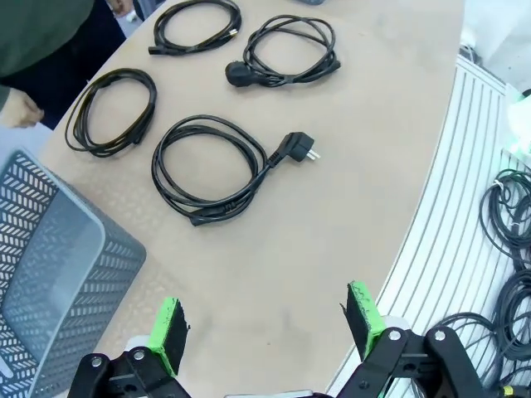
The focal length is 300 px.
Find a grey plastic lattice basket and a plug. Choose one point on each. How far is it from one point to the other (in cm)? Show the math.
Grey plastic lattice basket: pixel (70, 264), depth ≈ 37.9 cm
Plug: pixel (295, 145), depth ≈ 38.2 cm
Offset in the image plane ≈ 37.1 cm
Depth offset = 38.2 − 37.9 = 0.3 cm
Distance = √(offset in the image plane² + depth offset²) = √(37.1² + 0.3²) = 37.1 cm
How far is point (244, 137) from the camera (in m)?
0.42
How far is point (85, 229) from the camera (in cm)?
39.3
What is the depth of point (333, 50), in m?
0.43
